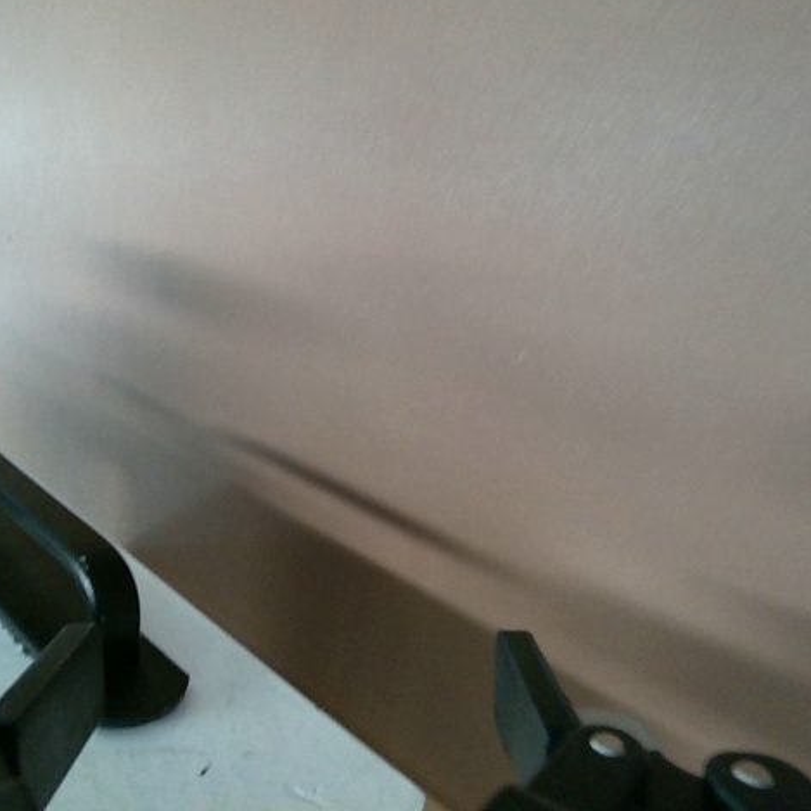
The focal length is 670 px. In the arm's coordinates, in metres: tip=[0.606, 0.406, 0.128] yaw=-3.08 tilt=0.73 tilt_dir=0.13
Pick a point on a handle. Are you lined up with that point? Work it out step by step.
Handle: pixel (16, 545)
Spot straight below the gripper: (524, 518)
Offset right in the image ≈ -0.159 m
Offset up in the image ≈ -0.014 m
Image right, in the arm's axes = (cos(yaw), sin(yaw)) = (cos(-3.08), sin(-3.08)) = (-0.998, -0.062)
Image up, in the arm's axes = (-sin(yaw), cos(yaw)) = (0.062, -0.998)
Move = offset right × image right + offset up × image up = -0.159 × (-0.998, -0.062) + (-0.014) × (0.062, -0.998) = (0.158, 0.024) m
Target = tip + move = (0.606, 0.406) + (0.158, 0.024) = (0.764, 0.430) m
Distance to move = √(0.158² + 0.024²) = 0.160 m
Lined up (within 0.02 m)? 0.160 ≥ 0.02, so no
